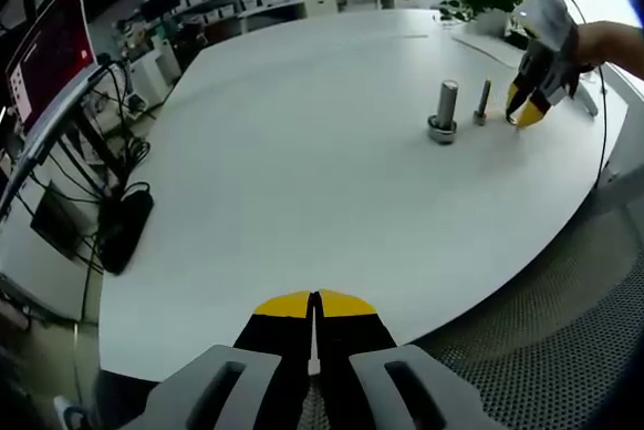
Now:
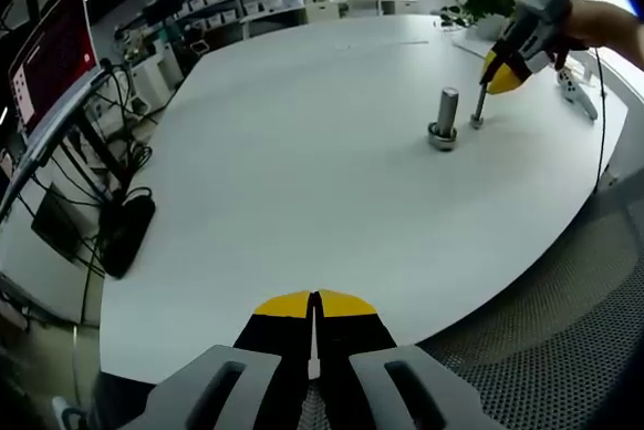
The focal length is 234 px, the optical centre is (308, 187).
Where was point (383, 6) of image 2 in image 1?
[382, 0]
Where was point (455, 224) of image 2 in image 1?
[455, 217]
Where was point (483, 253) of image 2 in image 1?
[483, 247]
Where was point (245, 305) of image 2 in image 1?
[243, 301]
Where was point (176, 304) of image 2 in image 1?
[175, 299]
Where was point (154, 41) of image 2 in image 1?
[152, 37]
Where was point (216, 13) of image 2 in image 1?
[214, 9]
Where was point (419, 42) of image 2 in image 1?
[419, 36]
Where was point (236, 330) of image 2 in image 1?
[236, 330]
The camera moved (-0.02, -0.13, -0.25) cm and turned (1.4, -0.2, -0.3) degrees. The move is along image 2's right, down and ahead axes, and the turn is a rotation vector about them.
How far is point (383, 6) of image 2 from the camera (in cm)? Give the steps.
In image 1: (382, 0)
Lens distortion: too large to triangulate
Estimated depth ≈ 223.7 cm
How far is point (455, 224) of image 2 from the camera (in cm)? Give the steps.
In image 1: (455, 217)
Lens distortion: too large to triangulate
Estimated depth ≈ 17.1 cm
